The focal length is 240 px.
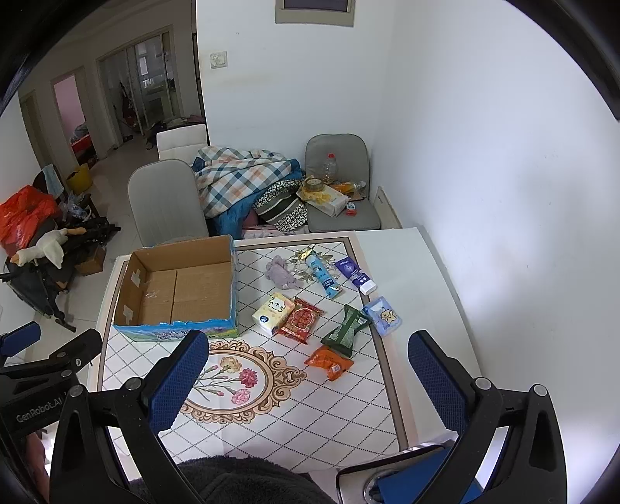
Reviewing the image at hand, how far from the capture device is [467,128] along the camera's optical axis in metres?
0.513

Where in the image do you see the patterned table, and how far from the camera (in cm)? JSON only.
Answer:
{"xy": [333, 419], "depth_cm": 45.1}

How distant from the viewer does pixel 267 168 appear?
45.96 inches

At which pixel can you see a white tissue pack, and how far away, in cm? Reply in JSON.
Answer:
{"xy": [273, 312], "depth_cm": 56.6}

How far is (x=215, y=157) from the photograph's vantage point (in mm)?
1186

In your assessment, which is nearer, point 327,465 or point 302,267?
point 327,465

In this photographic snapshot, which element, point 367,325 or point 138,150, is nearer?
point 367,325

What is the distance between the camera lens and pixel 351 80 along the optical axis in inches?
38.36

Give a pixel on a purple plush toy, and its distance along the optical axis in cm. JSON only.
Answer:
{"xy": [281, 273], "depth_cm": 64.3}

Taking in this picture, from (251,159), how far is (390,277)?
0.950 metres

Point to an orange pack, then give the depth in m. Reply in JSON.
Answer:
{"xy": [329, 363], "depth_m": 0.502}

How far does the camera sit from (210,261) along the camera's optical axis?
0.679 metres

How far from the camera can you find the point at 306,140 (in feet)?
4.136

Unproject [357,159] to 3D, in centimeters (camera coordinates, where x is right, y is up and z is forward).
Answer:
(29.4, 61.5, 130.7)

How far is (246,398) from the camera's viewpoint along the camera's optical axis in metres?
0.474

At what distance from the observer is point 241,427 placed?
1.404 ft

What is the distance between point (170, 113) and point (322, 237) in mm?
4301

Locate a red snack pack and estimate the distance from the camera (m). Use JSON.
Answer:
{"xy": [300, 320], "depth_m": 0.576}

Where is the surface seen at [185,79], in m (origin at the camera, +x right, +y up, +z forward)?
(-1.982, 2.960, 2.601)

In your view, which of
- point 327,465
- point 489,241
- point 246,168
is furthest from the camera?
point 246,168

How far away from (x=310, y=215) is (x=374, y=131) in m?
0.647

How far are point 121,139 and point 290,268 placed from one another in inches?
204.23

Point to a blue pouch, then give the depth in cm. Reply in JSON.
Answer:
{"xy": [384, 320], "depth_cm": 58.3}
